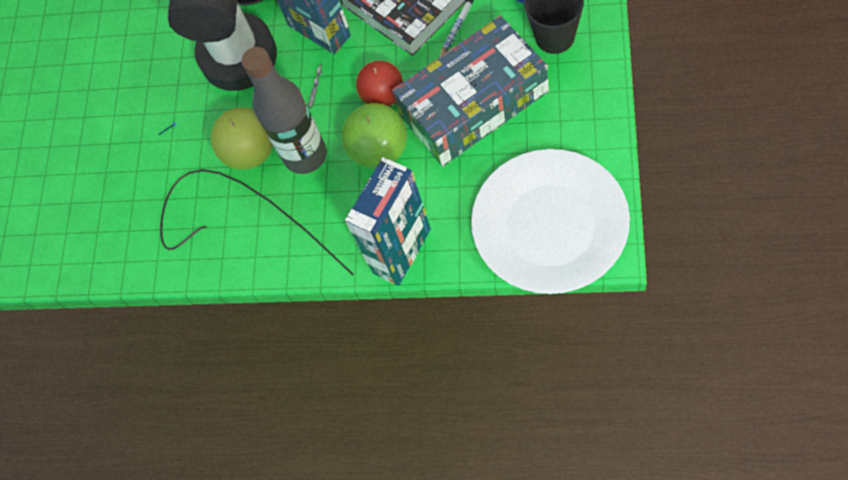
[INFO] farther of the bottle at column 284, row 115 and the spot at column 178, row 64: the spot at column 178, row 64
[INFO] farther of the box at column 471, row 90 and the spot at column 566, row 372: the spot at column 566, row 372
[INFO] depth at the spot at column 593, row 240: 126 cm
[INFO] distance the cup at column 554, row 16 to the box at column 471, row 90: 18 cm
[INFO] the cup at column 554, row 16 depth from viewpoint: 137 cm
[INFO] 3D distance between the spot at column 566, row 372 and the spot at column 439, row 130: 99 cm
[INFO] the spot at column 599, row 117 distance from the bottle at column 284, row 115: 40 cm
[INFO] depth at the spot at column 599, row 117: 132 cm
